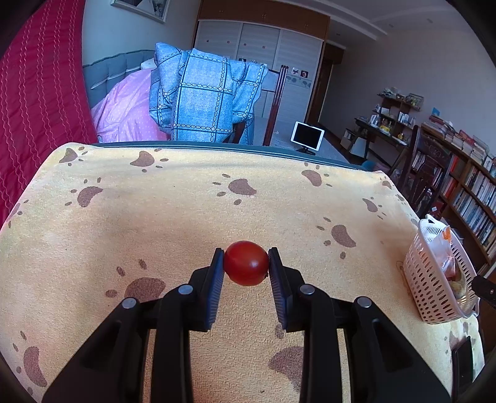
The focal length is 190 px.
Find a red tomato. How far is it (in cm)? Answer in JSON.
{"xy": [246, 263], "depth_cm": 10.7}
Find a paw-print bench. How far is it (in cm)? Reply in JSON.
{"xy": [186, 217], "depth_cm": 21.6}
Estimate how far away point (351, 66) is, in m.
3.057
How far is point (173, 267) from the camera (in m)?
0.164
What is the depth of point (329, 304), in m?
0.066
